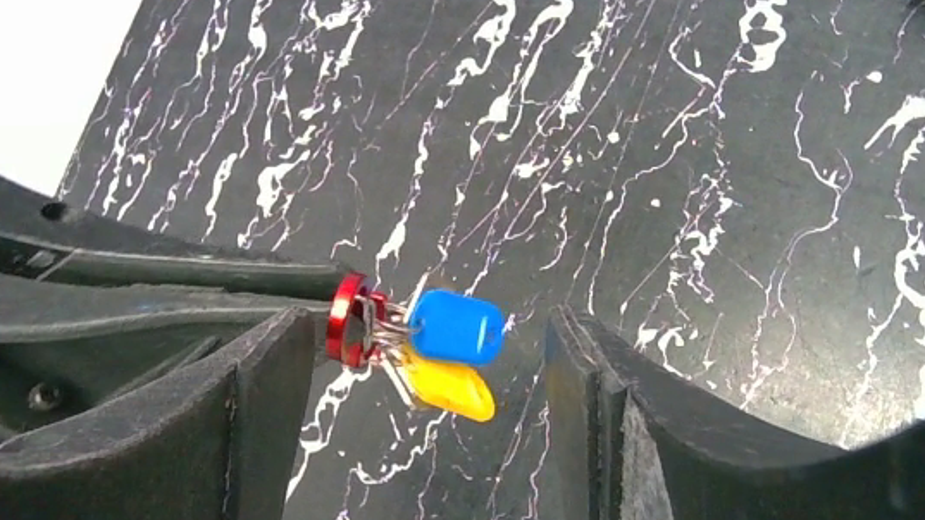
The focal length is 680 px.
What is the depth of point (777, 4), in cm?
37.5
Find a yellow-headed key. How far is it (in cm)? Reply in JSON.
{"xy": [452, 390], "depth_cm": 20.9}
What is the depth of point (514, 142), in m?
0.426
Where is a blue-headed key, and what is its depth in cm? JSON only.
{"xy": [462, 328], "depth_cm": 20.6}
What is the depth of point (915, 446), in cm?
3.8
